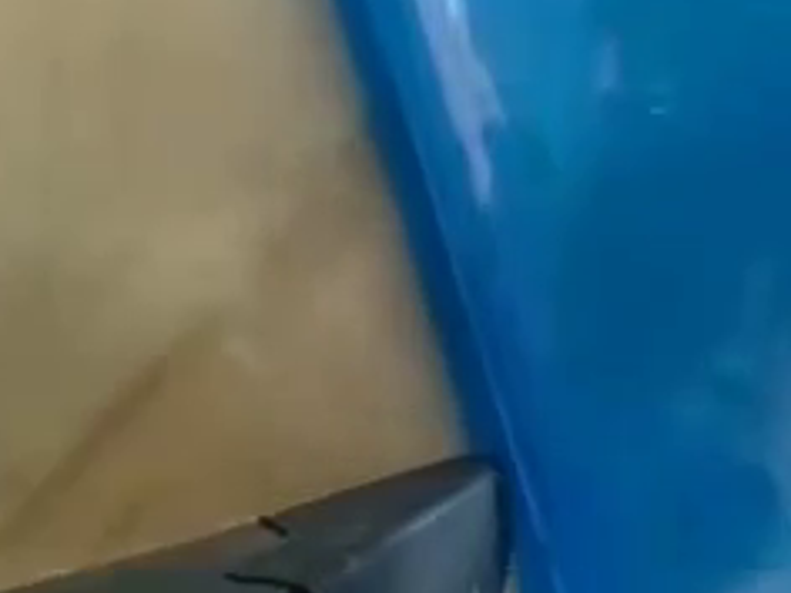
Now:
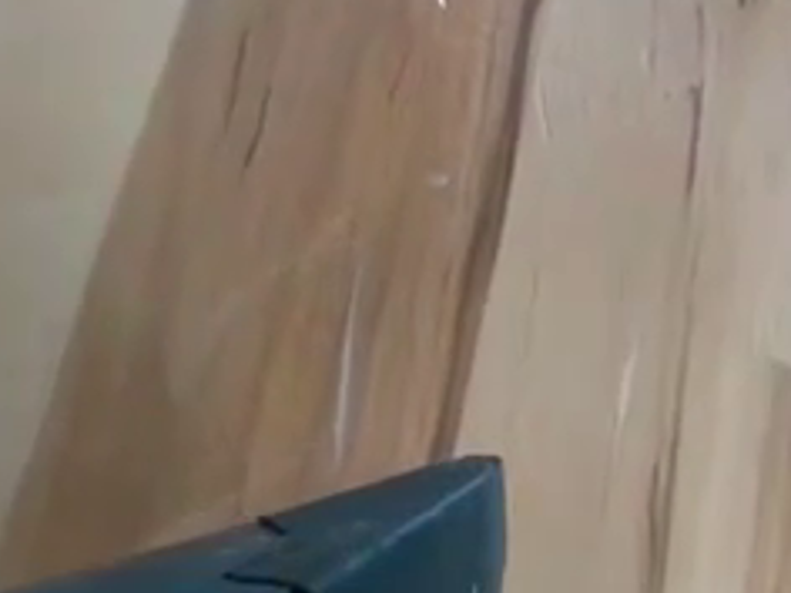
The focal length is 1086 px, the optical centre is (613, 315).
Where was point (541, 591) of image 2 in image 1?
out of view
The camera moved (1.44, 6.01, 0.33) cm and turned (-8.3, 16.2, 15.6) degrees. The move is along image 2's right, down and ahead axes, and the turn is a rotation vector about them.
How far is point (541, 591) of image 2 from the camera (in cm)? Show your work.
In image 1: out of view, so can't triangulate
Depth by eye ≈ 13.3 cm
